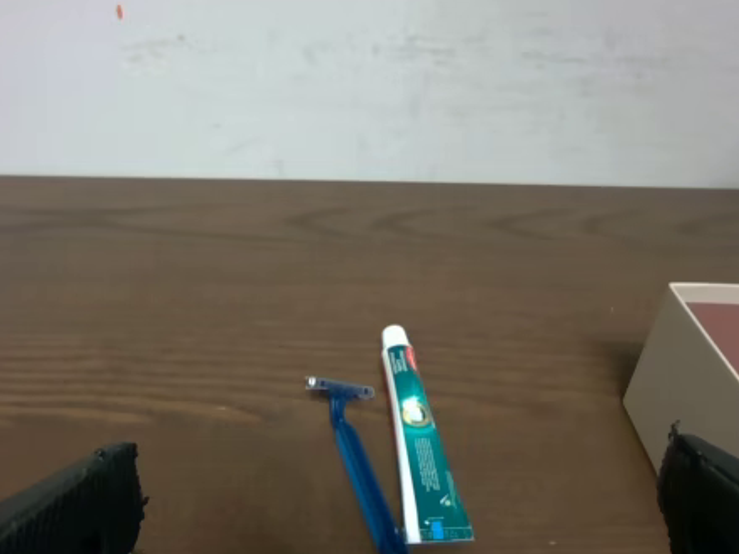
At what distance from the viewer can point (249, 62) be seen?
0.54m

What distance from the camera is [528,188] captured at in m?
0.61

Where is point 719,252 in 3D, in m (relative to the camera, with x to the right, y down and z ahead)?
(0.335, -0.023, 0.506)

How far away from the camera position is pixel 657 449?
0.967 ft

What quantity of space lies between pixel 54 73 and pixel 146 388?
37.3 centimetres

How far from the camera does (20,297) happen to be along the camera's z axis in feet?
1.35

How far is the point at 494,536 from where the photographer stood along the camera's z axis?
262 millimetres

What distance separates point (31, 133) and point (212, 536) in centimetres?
49.2

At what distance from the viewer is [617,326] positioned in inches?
15.97

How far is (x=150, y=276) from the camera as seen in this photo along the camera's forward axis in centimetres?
44.2

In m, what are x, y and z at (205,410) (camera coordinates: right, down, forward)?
(-0.096, 0.079, 0.326)

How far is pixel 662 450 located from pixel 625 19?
0.43 metres

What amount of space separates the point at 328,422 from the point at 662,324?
195 mm

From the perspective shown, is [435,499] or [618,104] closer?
[435,499]

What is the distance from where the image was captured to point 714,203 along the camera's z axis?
59.8cm

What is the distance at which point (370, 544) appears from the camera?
25.7 cm

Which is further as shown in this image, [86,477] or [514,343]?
[514,343]

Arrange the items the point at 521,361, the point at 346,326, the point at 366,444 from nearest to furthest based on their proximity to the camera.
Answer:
the point at 366,444, the point at 521,361, the point at 346,326

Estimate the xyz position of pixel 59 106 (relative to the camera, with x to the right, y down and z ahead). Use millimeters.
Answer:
(-310, -171, 554)

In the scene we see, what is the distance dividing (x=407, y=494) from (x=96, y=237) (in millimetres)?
369

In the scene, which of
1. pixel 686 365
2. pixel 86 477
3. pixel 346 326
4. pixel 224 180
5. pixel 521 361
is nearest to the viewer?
pixel 86 477

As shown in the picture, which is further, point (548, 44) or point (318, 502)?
point (548, 44)

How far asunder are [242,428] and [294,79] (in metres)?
0.37
